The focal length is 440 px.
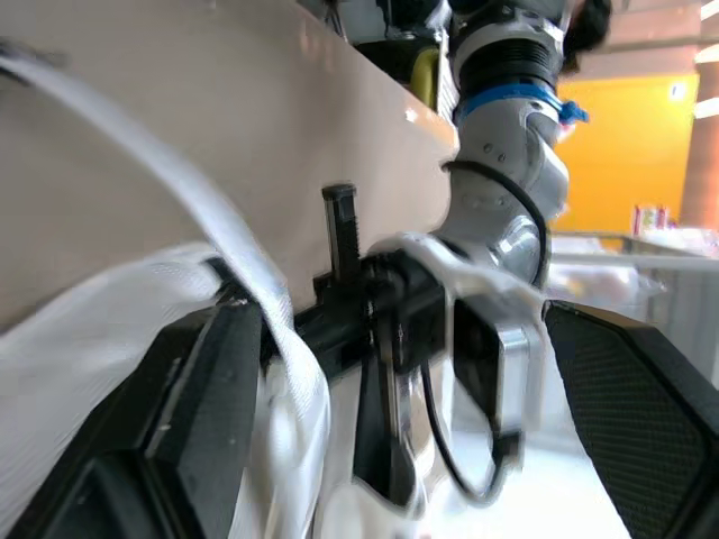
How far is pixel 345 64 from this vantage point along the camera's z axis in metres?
0.313

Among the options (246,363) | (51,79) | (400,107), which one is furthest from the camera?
(400,107)

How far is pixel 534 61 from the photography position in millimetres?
253

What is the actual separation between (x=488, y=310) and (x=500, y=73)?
0.553 feet

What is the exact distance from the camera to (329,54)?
29.0 cm

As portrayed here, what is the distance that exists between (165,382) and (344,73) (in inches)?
11.62

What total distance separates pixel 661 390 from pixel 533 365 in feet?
0.275

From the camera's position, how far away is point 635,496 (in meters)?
0.072

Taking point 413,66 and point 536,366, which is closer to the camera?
point 536,366

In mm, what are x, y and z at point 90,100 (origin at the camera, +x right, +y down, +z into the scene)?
(-82, -53, 134)

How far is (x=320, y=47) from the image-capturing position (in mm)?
277

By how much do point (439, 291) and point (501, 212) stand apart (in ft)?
0.272

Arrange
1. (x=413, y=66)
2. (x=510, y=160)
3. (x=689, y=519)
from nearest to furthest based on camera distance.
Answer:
(x=689, y=519)
(x=510, y=160)
(x=413, y=66)

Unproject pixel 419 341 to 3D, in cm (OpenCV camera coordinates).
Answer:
(2.5, 2.8, 18.1)

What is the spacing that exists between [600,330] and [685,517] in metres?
0.031

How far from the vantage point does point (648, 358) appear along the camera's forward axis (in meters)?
0.070

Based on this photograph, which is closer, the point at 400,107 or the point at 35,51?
the point at 35,51

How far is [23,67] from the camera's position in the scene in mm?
116

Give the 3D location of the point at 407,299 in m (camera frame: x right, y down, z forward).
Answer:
(0.020, 0.010, 0.178)

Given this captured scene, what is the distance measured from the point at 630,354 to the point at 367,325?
11.8 cm

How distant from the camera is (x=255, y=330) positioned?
0.319ft

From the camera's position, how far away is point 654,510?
0.220 ft
